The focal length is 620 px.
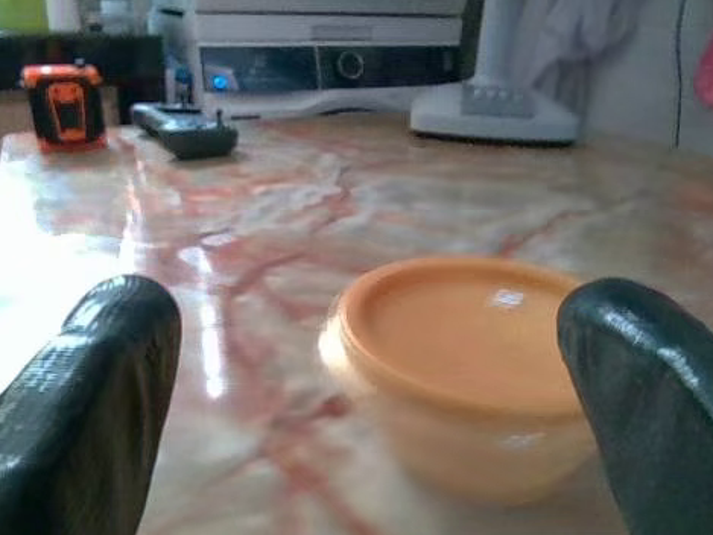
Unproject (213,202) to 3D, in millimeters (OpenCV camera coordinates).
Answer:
(-124, -56, 532)

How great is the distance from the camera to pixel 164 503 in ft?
0.67

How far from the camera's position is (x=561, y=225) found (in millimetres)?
522

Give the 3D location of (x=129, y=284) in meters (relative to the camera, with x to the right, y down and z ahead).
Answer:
(-0.036, 0.003, 0.097)

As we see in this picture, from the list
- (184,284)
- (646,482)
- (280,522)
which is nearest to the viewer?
(646,482)

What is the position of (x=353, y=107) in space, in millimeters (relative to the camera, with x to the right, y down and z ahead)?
(-6, -287, 1116)

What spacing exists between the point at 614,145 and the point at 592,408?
0.85 m

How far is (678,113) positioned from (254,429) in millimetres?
952

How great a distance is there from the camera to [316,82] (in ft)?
3.66

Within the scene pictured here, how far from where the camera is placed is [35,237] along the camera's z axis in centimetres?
43.9

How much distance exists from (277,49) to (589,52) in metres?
0.52

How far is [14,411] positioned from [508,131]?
803 millimetres

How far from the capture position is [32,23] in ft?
3.77

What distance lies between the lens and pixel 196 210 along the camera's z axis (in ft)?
1.67

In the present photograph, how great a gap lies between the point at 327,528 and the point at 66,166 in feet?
1.82

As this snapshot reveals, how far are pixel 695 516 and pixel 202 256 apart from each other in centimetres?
37.8

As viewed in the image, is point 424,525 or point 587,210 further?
point 587,210

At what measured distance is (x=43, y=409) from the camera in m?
0.06

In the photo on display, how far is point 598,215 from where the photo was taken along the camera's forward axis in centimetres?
55.6

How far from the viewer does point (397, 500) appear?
0.692ft

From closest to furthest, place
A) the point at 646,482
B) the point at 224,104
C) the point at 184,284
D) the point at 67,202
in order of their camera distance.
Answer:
the point at 646,482, the point at 184,284, the point at 67,202, the point at 224,104

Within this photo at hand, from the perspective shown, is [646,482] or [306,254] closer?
[646,482]

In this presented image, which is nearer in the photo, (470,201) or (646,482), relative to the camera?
(646,482)
